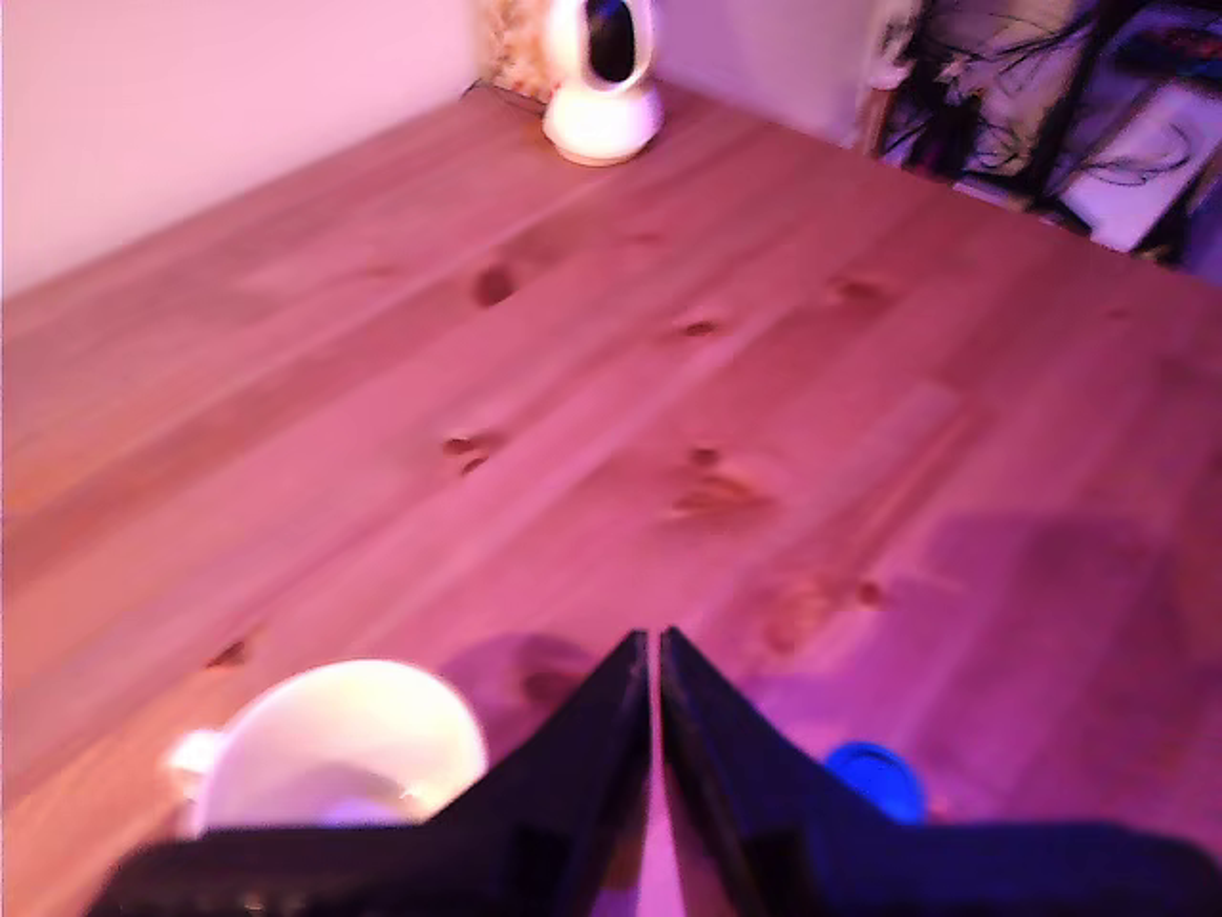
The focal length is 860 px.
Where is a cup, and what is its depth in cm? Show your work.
Location: (367, 740)
Opposite edges: (170, 754), (482, 735)
Size in the image = √((482 - 170)² + (754 - 735)²) = 313 px
Actual size ≈ 10.1 cm
Depth = focal length × actual size / size in the image = 860 × 10.1 / 313 = 27.8 cm
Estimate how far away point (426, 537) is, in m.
0.411
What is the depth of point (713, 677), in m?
0.109
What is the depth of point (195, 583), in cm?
39.4
